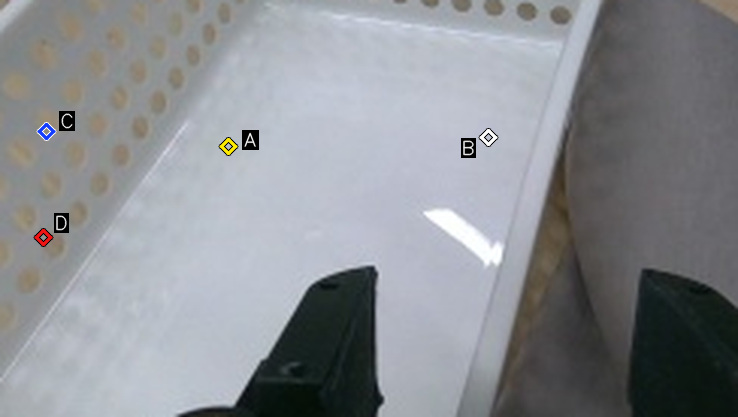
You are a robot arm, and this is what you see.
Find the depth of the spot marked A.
Roughly 10.7 inches.
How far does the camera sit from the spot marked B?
Roughly 10.0 inches.
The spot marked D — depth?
Roughly 9.1 inches.
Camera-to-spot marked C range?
Roughly 9.0 inches.
